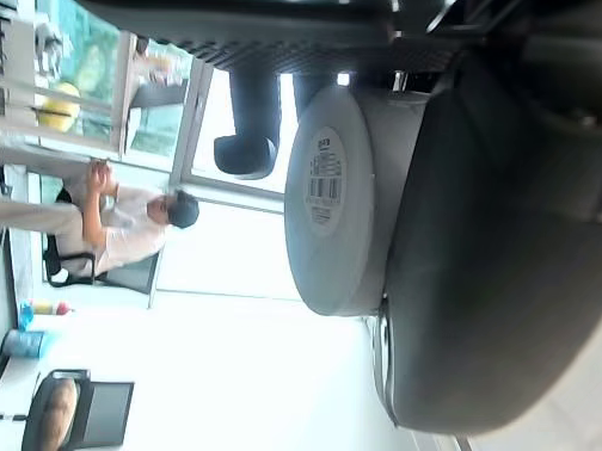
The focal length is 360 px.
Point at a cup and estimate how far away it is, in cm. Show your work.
Pixel: (337, 265)
Endpoints: (316, 312), (368, 89)
Size in pixels = √((368 - 316)² + (312 - 89)²) = 229 px
Actual size ≈ 6.0 cm
Distance = focal length × actual size / size in pixels = 360 × 6.0 / 229 = 9.4 cm
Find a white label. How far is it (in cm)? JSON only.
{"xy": [325, 183], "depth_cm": 9.3}
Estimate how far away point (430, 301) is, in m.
0.062
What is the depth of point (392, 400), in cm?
7.4
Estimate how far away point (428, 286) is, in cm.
6.2
